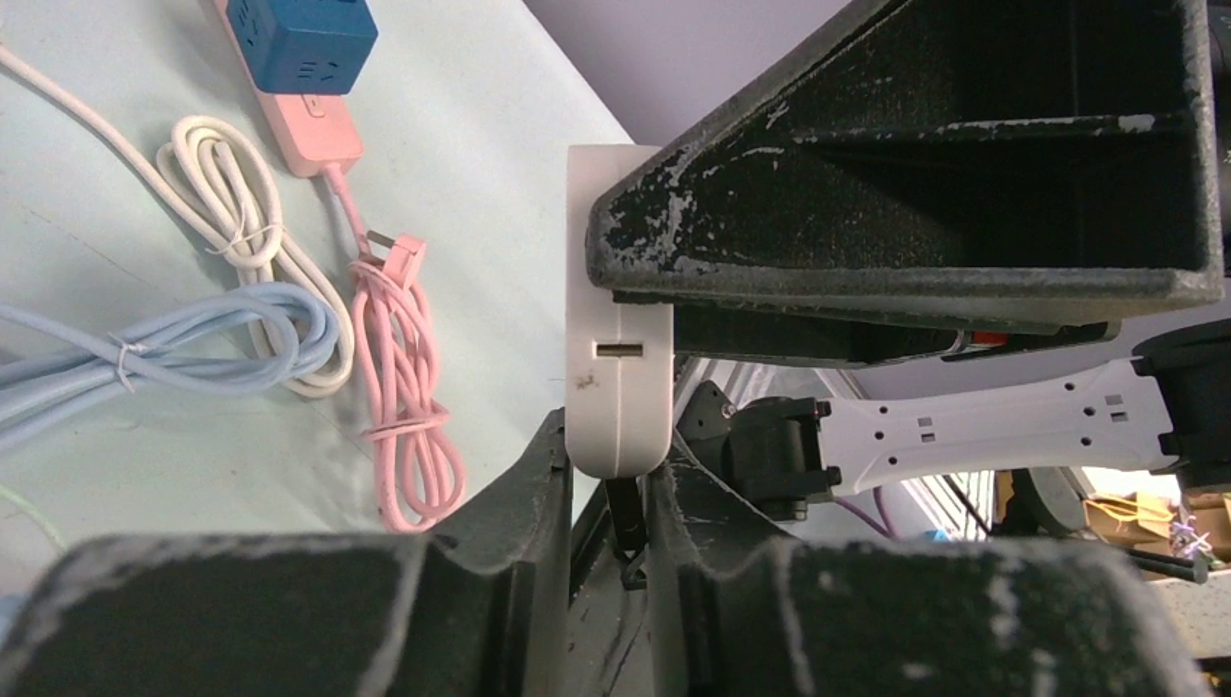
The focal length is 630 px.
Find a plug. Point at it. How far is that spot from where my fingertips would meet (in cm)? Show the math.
Where the fingertips would meet: at (613, 429), depth ≈ 14.9 cm
Plug: at (305, 37), depth ≈ 35.0 cm
Forward = object depth - fingertip depth = 35.0 - 14.9 = 20.1 cm
Right of the fingertips ≈ -17.7 cm
Down from the fingertips ≈ -19.6 cm
Straight-line distance = sqrt(forward^2 + right^2 + down^2) = sqrt(20.1^2 + (-17.7)^2 + (-19.6)^2) = 33.2 cm
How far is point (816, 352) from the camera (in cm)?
16.5
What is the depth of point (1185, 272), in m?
0.08
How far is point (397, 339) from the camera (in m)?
0.40
